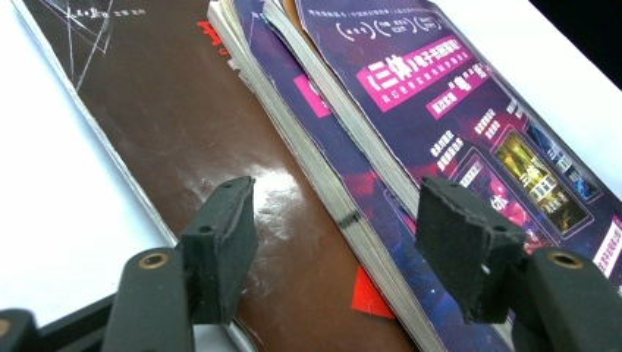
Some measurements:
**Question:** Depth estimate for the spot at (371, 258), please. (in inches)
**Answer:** 4.9

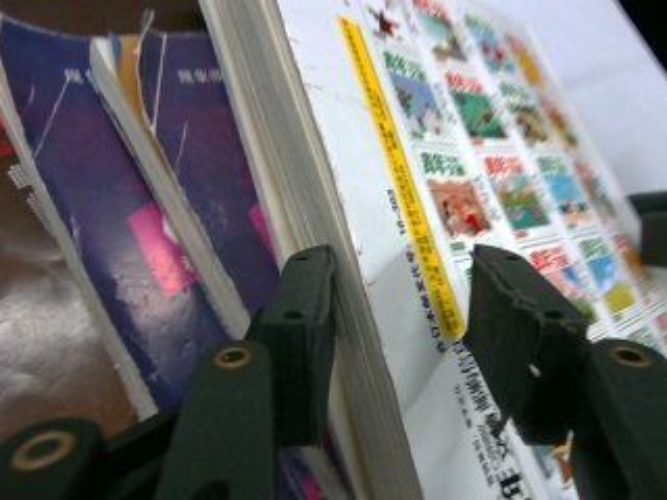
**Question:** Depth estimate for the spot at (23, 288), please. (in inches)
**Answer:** 4.6

